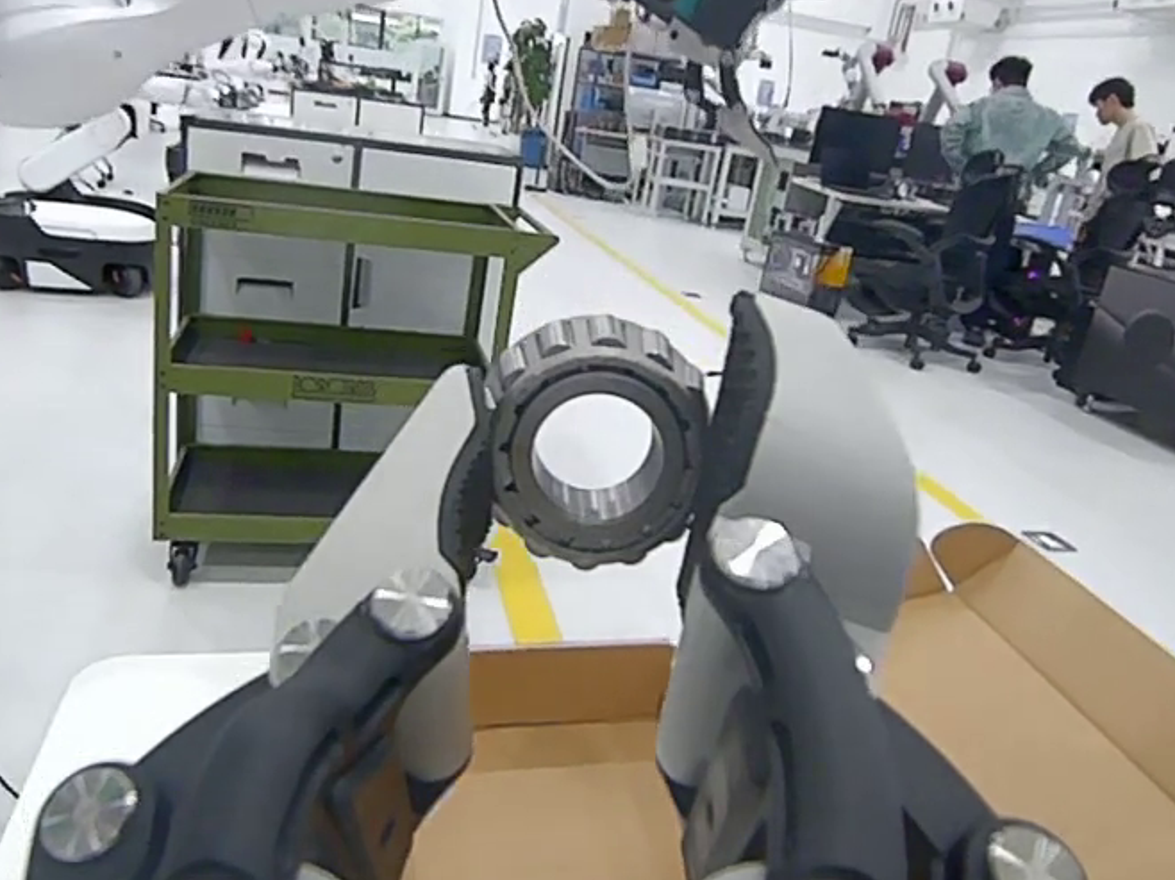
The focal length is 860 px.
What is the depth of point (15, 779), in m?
1.16
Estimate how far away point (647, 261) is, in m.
4.74
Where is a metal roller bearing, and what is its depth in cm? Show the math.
Location: (595, 356)
Opposite edges: (594, 315), (603, 563)
Span in pixels = sqrt((603 - 594)**2 + (563 - 315)**2) = 248 px
True span ~ 3.9 cm
Distance = focal length * true span / span in pixels = 860 * 3.9 / 248 = 13.5 cm
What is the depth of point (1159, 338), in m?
2.98
